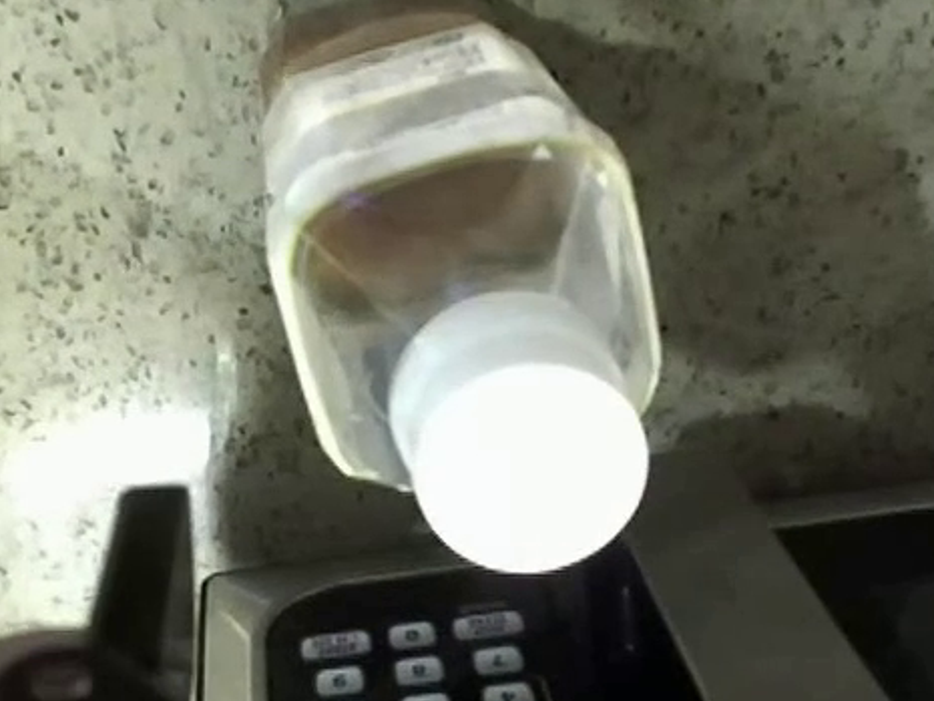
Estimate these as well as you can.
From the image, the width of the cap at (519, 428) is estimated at 3.0 centimeters.
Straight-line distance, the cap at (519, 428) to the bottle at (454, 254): 3.6 centimeters.
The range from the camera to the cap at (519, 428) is 19.1 centimeters.
